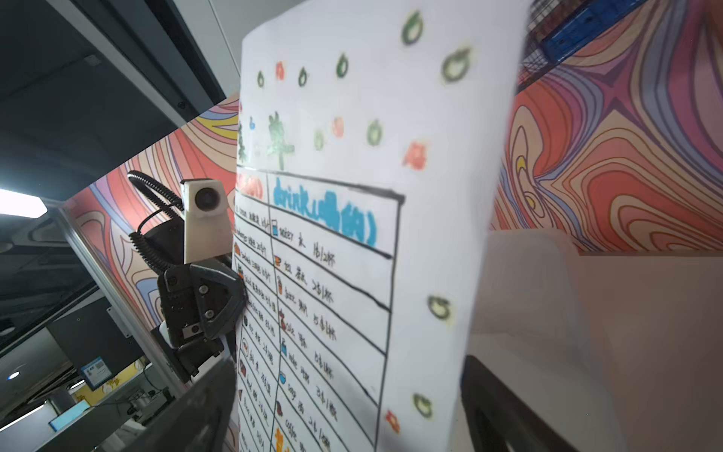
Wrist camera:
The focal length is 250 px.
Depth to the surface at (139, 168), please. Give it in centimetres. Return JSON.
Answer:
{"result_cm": 78.8}
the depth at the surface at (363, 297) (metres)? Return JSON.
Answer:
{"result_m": 0.097}
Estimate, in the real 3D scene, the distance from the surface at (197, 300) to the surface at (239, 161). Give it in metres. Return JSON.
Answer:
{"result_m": 0.150}
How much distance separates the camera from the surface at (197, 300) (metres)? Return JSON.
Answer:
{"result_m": 0.239}
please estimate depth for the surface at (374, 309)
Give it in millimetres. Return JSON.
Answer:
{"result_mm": 94}
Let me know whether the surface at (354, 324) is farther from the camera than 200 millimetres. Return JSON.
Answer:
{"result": false}
